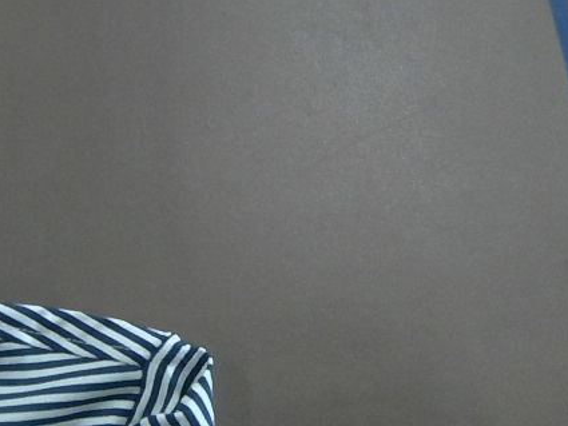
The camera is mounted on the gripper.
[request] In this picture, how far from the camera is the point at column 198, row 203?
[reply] 0.276 metres
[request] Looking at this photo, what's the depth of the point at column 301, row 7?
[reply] 0.306 metres
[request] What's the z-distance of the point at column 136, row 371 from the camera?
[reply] 0.245 metres
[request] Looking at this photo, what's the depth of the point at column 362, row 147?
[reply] 0.284 metres
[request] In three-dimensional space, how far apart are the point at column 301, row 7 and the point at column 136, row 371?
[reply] 0.189 metres
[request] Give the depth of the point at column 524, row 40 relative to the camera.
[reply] 0.300 metres
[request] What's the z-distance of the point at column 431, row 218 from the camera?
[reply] 0.273 metres
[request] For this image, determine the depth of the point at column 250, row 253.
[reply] 0.269 metres
